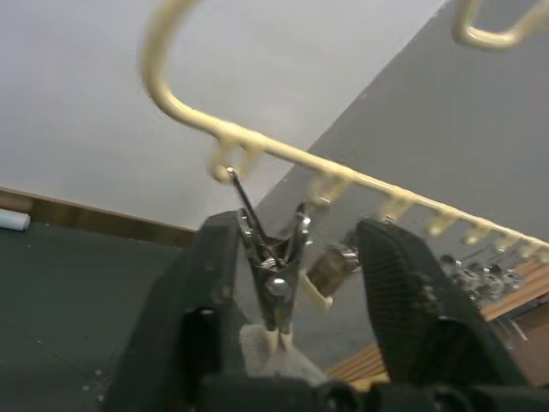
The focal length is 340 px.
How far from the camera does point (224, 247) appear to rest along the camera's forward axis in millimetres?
78

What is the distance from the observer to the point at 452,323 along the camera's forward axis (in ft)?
0.211

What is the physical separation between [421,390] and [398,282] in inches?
1.09

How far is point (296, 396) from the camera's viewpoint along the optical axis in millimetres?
49

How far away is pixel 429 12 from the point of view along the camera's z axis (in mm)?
878

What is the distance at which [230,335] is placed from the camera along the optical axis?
0.065m

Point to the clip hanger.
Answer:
[298, 155]

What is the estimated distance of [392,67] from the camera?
0.893 metres

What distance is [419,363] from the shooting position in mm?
68

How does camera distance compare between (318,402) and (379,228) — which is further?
(379,228)

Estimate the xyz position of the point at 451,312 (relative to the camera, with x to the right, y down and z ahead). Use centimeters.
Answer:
(3.4, 2.1, 6.5)

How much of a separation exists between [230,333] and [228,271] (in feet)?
0.042

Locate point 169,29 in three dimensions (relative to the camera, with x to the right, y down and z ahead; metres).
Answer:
(-0.042, -0.071, 0.136)

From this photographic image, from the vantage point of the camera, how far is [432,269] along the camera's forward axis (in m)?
0.075

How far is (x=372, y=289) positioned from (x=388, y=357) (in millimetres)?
16
